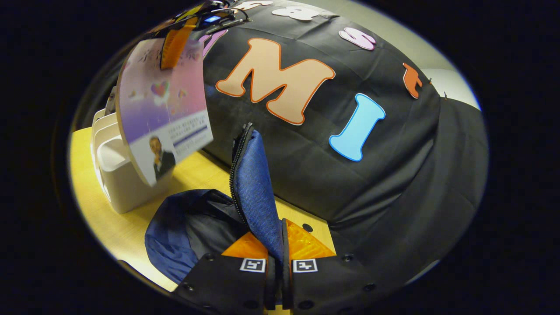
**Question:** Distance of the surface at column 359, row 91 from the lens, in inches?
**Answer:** about 17.4 inches

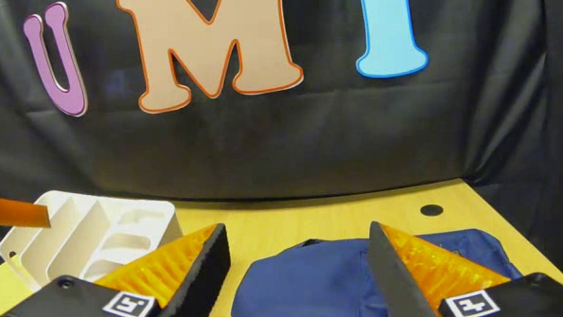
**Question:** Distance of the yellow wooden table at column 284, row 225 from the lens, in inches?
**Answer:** about 28.2 inches

